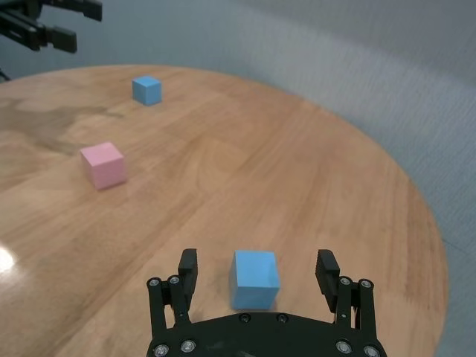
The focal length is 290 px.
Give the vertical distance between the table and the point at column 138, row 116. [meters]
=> 0.000
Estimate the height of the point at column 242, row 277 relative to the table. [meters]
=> 0.030
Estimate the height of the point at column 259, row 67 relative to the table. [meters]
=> 0.018
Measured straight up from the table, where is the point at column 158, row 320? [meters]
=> 0.080
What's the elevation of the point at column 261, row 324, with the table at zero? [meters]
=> 0.104
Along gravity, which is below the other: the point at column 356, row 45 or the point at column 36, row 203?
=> point at column 36, row 203
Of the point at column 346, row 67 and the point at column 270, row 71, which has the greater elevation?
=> point at column 346, row 67
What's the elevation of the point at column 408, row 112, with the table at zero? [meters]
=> 0.050
